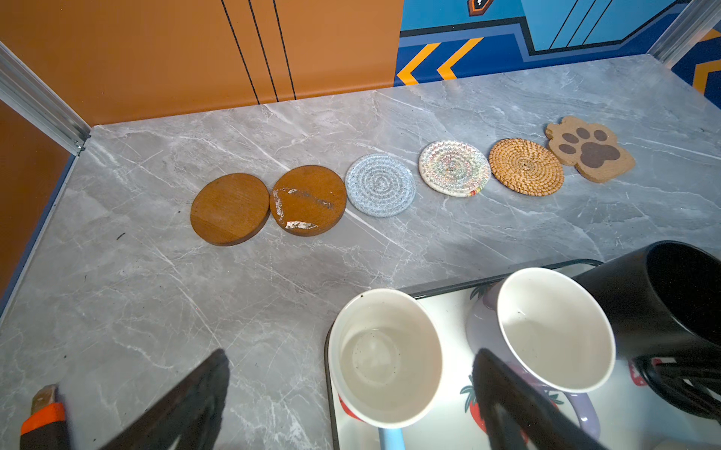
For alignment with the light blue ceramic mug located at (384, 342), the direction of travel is right.
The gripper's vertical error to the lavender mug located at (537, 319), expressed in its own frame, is 0.115 m down.
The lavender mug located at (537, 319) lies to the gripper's right.
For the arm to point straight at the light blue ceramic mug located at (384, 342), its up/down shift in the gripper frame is 0.138 m down.
